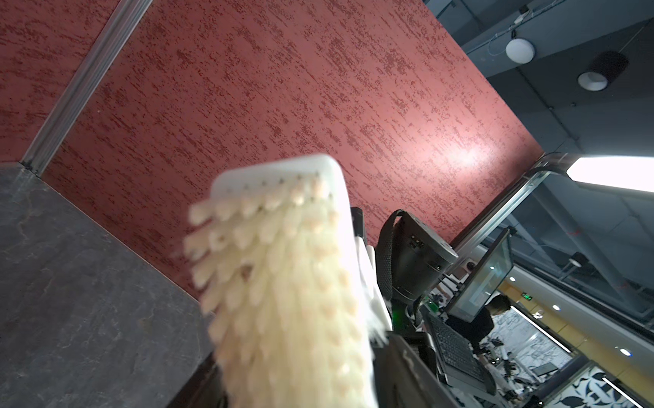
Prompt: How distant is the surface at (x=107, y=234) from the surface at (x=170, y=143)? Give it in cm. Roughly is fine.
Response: 27

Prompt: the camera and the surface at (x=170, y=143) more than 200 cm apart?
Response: No.

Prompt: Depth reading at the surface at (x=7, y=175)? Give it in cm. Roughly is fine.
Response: 53

